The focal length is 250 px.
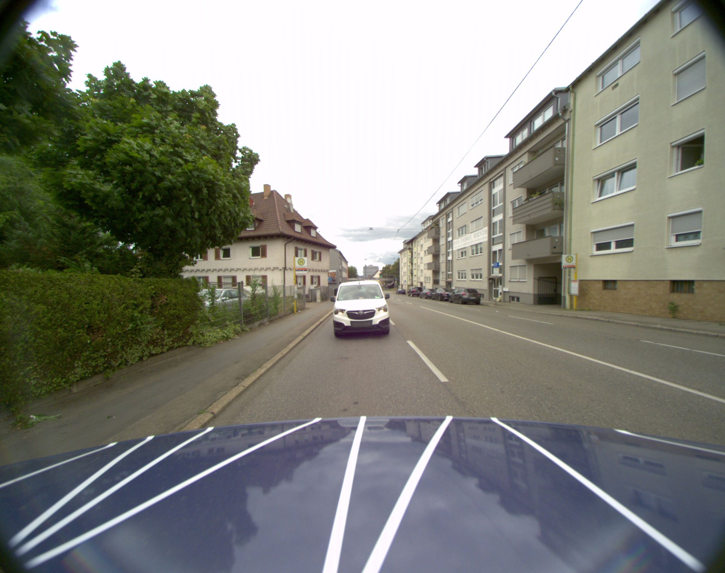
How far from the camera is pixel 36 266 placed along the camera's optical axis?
18.0 ft

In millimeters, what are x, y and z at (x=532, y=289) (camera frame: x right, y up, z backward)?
(12658, -53, -19064)

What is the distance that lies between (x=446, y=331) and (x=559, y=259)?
1261 cm

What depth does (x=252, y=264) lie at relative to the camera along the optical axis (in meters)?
24.8

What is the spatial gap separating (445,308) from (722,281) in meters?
11.8

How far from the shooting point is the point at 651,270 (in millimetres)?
11258

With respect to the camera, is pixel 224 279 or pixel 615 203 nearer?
pixel 615 203

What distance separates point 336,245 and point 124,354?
29573 millimetres

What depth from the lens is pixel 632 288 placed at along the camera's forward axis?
12.1 meters

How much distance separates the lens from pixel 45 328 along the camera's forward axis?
3.03 metres

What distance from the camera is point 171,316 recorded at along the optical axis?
5145 mm

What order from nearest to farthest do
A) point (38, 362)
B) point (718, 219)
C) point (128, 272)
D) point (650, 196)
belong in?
point (38, 362)
point (128, 272)
point (718, 219)
point (650, 196)

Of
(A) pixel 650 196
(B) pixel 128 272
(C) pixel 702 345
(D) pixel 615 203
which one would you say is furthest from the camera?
(D) pixel 615 203

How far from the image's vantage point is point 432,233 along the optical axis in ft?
139

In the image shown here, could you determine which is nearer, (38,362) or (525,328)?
(38,362)

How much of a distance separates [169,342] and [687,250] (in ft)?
57.3

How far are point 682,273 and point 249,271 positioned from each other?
1117 inches

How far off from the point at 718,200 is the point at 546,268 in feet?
32.5

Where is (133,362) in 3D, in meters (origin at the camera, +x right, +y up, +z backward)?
(-3.97, -1.26, -4.39)

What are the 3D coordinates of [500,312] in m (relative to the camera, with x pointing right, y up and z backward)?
(8.99, -1.49, -16.74)

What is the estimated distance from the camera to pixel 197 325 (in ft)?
19.9

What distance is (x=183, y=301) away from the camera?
552 cm

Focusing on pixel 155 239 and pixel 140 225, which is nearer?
pixel 140 225
